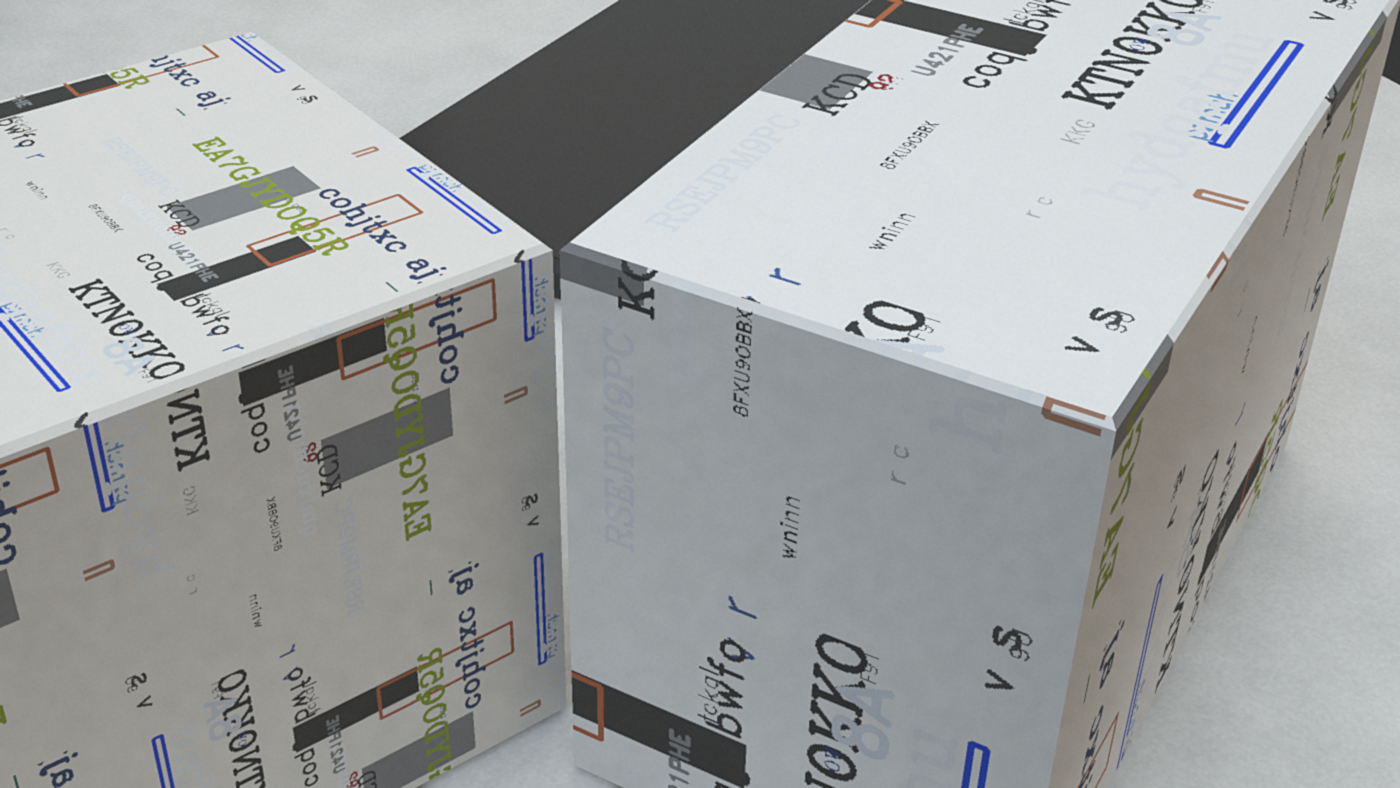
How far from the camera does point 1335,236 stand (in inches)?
10.60

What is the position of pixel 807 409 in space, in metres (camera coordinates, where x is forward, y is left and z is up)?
(0.186, -0.011, -0.002)

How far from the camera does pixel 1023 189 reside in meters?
0.20

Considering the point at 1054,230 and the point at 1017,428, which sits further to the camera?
the point at 1054,230

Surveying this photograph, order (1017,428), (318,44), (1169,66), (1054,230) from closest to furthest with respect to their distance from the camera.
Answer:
(1017,428)
(1054,230)
(1169,66)
(318,44)

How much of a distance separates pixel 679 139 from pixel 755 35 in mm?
51

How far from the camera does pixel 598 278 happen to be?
7.55 inches

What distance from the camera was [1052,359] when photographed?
0.18 metres

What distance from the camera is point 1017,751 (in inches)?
7.71

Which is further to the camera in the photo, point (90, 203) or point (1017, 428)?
point (90, 203)

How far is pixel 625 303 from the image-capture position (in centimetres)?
19.2

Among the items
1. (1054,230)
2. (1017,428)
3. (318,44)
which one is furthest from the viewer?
(318,44)

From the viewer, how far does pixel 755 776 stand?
22.0 centimetres

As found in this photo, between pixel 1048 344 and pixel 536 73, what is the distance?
22.5cm

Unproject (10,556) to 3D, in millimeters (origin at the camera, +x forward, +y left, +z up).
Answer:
(178, 67, -16)

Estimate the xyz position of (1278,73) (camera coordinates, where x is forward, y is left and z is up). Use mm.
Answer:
(229, -72, 40)

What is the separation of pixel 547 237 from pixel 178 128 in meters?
0.11

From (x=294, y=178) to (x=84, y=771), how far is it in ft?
0.23

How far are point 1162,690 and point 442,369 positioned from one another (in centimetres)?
11.3

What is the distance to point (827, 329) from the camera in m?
0.18

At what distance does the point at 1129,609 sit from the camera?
0.680ft

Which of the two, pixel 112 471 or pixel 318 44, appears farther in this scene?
pixel 318 44
